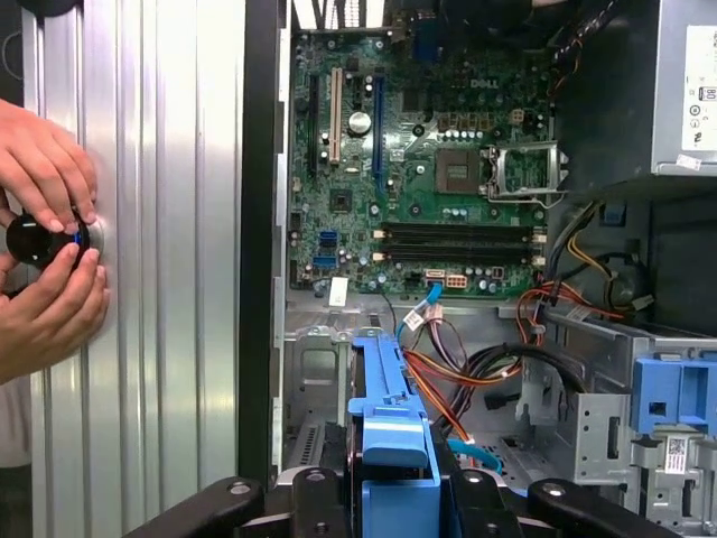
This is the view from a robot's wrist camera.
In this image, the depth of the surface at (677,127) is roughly 279 mm.
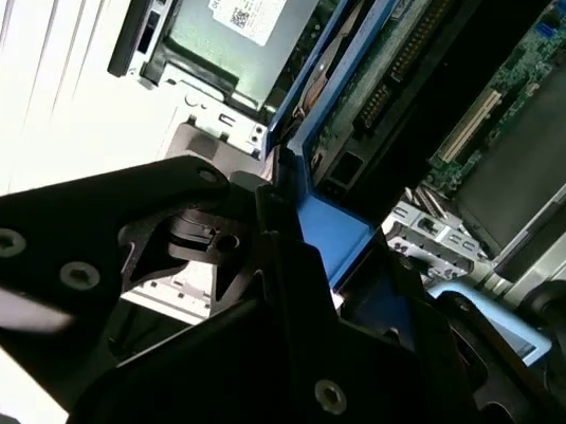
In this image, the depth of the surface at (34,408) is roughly 63 mm.
